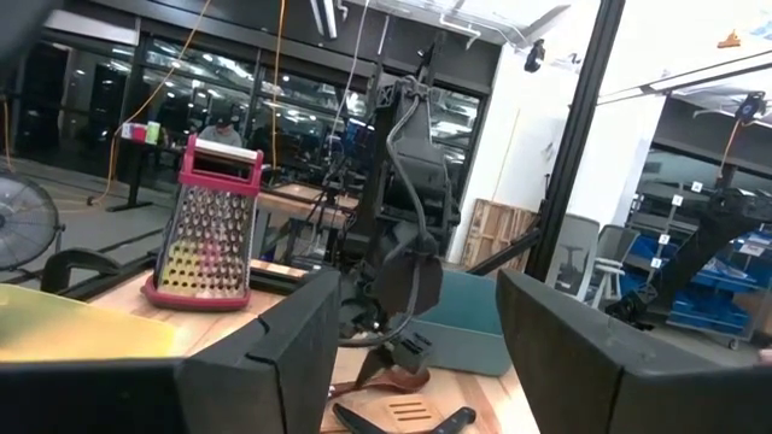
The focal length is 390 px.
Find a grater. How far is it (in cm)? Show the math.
Pixel: (199, 279)
Edges: (192, 308), (227, 146)
Size in pixels = sqrt((227 - 192)^2 + (308 - 146)^2) = 166 px
Physical size: about 25.4 cm
Distance = focal length * physical size / size in pixels = 390 * 25.4 / 166 = 59.7 cm
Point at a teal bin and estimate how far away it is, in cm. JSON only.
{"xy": [467, 351], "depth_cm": 59.8}
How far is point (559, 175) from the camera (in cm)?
76.8
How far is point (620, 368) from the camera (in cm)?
6.0
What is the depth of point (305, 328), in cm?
7.2
